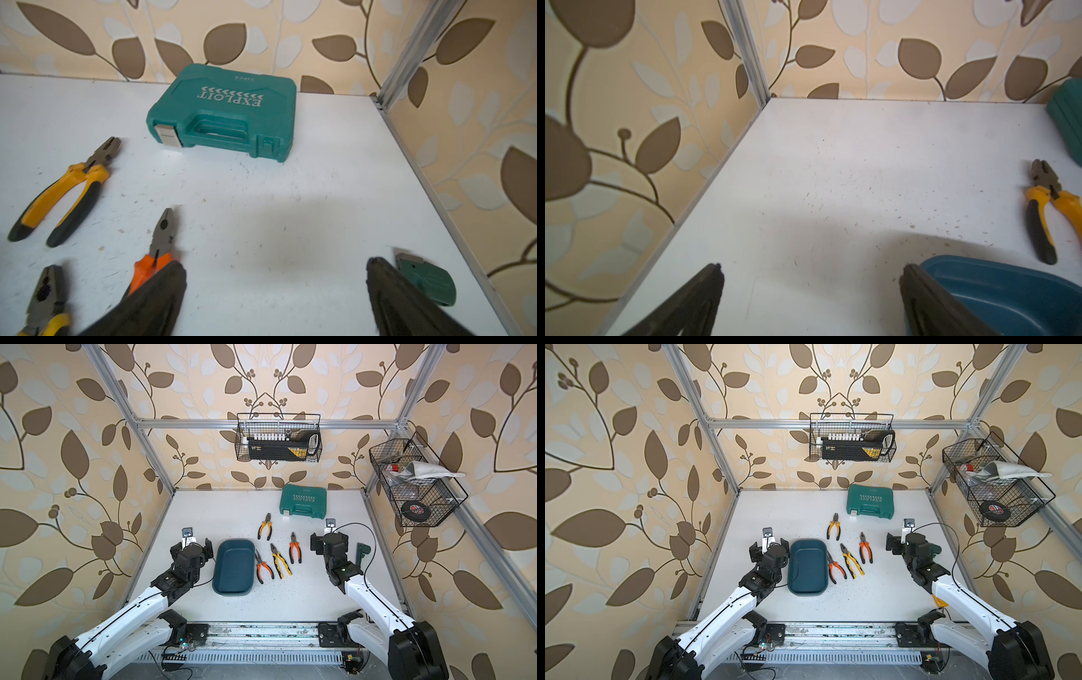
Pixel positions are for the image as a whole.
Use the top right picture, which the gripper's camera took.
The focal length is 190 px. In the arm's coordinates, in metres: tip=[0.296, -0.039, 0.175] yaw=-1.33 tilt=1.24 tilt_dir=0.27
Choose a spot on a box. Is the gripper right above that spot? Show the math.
Box: at (1010, 290)
Where the gripper would land: (825, 321)
Error right in the image ≈ 0.193 m
Error up in the image ≈ 0.016 m
Image right, in the arm's axes = (cos(yaw), sin(yaw)) = (cos(-1.33), sin(-1.33)) = (0.238, -0.971)
Image up, in the arm's axes = (-sin(yaw), cos(yaw)) = (0.971, 0.238)
Move = error right * image right + error up * image up = 0.193 * (0.238, -0.971) + 0.016 * (0.971, 0.238) = (0.061, -0.184) m
New position = tip + move = (0.296, -0.039) + (0.061, -0.184) = (0.357, -0.223) m
Distance to move = sqrt(0.061^2 + (-0.184)^2) = 0.194 m
Lined up (within 0.02 m)? 0.194 >= 0.02, so no
